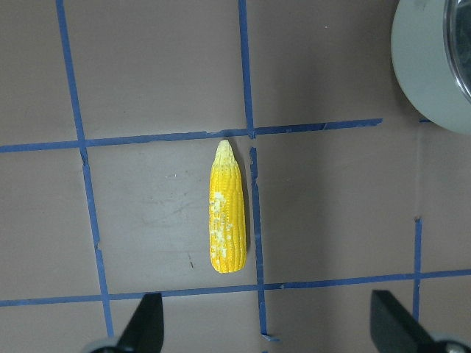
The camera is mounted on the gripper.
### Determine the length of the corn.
186 millimeters

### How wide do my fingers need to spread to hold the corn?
48 millimeters

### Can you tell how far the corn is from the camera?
473 millimeters

